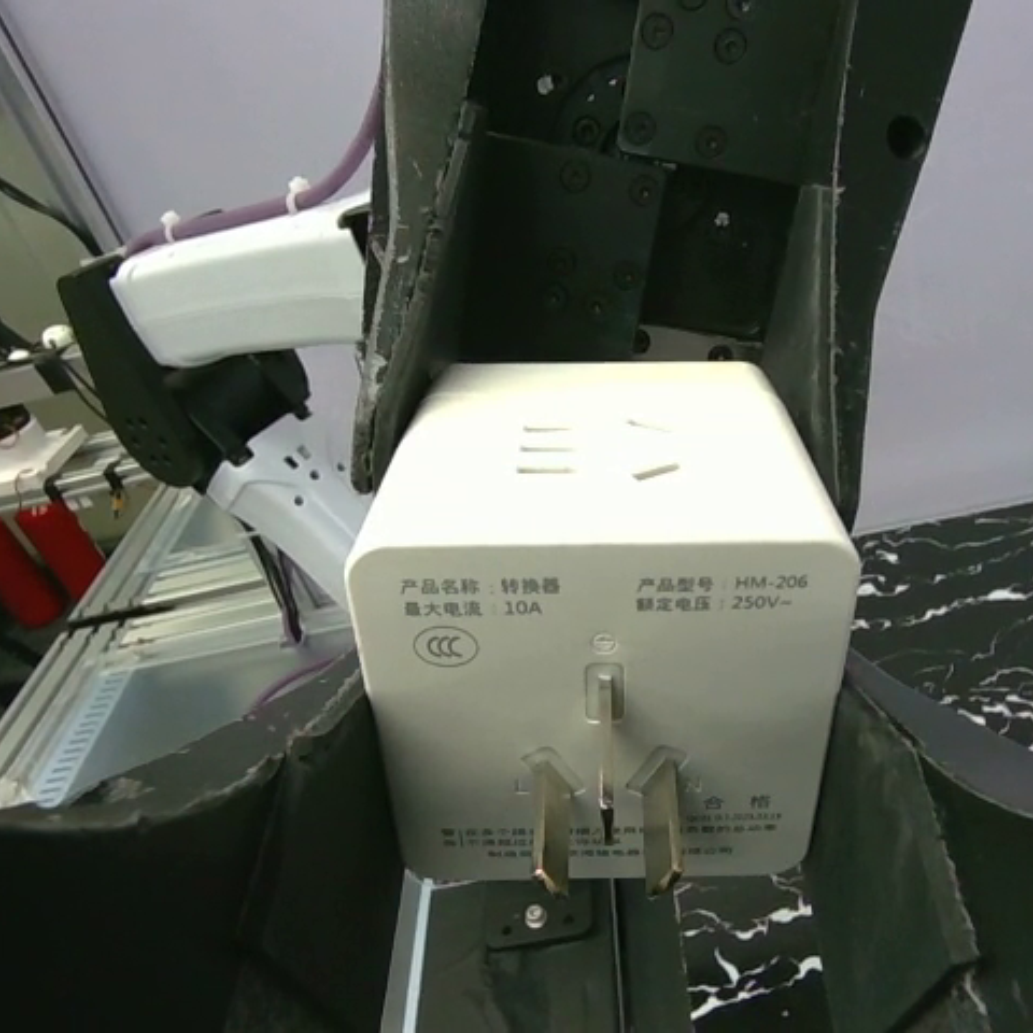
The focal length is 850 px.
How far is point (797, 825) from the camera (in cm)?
11.5
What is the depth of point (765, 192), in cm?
18.5
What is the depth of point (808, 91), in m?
0.169
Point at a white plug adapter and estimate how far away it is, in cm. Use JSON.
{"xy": [592, 539], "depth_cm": 9.3}
